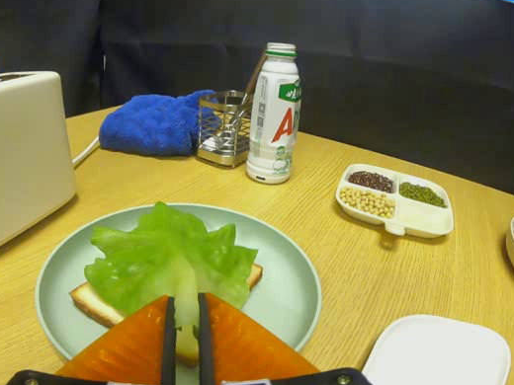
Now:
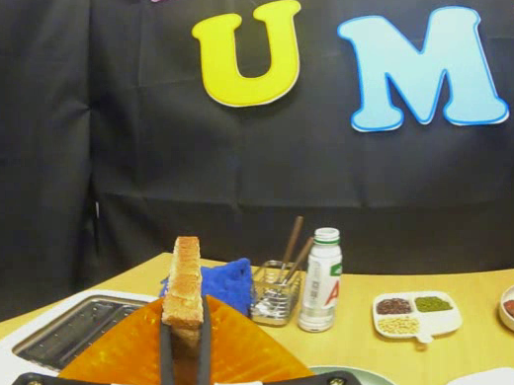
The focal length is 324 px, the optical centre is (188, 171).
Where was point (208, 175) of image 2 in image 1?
[201, 23]
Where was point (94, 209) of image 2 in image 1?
[101, 63]
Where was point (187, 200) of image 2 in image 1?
[180, 43]
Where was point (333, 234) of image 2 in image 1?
[283, 50]
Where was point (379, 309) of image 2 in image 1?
[350, 178]
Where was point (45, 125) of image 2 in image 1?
out of view
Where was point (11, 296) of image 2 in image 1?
hidden
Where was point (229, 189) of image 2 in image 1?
[220, 37]
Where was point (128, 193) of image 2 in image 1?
[129, 47]
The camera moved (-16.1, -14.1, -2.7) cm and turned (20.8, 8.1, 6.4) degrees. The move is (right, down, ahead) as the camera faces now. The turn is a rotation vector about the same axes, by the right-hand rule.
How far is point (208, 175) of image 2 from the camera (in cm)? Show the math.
Match in image 1: (201, 23)
Lens distortion: too large to triangulate
Depth ≈ 84.3 cm
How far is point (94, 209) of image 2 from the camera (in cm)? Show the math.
Match in image 1: (101, 63)
Lens distortion: too large to triangulate
Depth ≈ 114.3 cm
